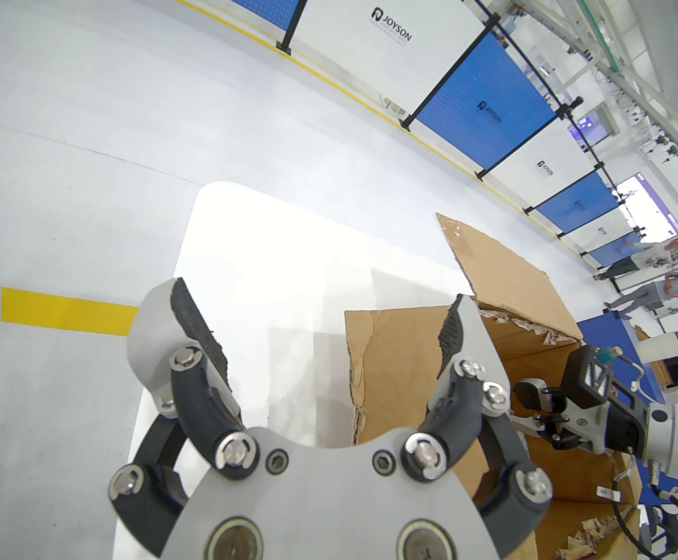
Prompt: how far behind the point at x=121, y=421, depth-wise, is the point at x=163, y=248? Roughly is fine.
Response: 241mm

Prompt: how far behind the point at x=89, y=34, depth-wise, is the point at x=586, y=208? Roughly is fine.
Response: 2460mm

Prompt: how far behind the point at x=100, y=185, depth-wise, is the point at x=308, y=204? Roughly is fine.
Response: 530mm

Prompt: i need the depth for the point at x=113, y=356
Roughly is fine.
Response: 716mm

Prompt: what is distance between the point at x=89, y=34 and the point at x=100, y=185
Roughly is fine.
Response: 1026mm

